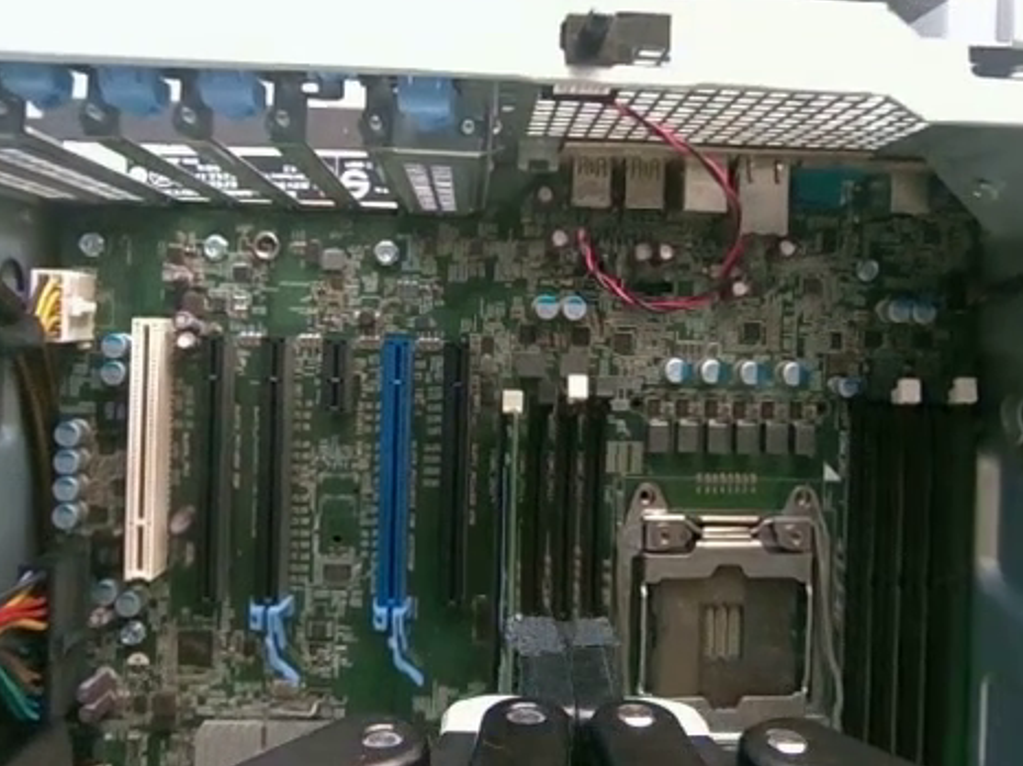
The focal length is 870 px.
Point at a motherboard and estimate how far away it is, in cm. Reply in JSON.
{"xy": [376, 455], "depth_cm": 30.2}
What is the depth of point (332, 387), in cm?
29.3
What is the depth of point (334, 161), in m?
0.214
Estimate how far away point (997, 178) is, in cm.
23.9
